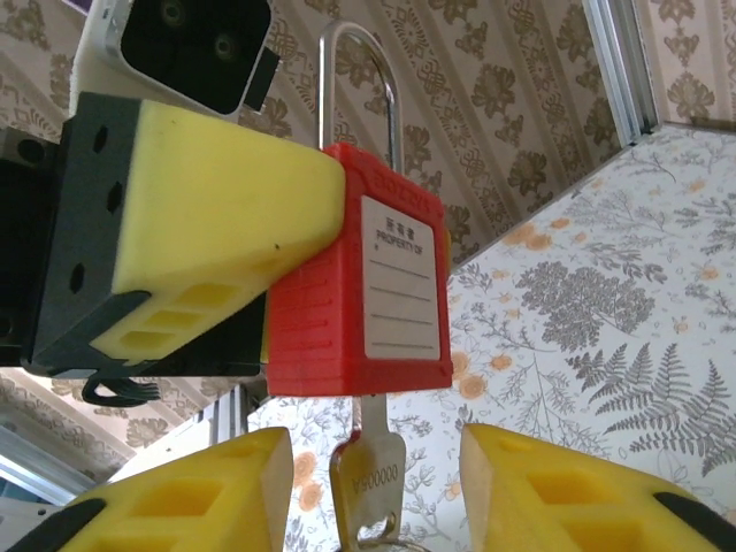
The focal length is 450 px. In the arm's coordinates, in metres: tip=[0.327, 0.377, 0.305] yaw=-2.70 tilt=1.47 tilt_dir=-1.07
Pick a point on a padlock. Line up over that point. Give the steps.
Padlock: at (359, 315)
Where the gripper would land: (377, 446)
Gap right in the picture ≈ 0.014 m, ignoring height (the point only appears left of the landing spot because of the viewpoint)
Gap up in the picture ≈ 0.001 m
Picture right, in the arm's axes = (cos(yaw), sin(yaw)) = (cos(-2.70), sin(-2.70)) = (-0.904, -0.427)
Picture up, in the arm's axes = (-sin(yaw), cos(yaw)) = (0.427, -0.904)
Move = gap right × picture right + gap up × picture up = 0.014 × (-0.904, -0.427) + 0.001 × (0.427, -0.904) = (-0.012, -0.007) m
Target = tip + move = (0.327, 0.377) + (-0.012, -0.007) = (0.315, 0.370) m
Length of the move = √((-0.012)² + (-0.007)²) = 0.014 m
Lined up already (within 0.02 m)? 0.014 < 0.02, so yes
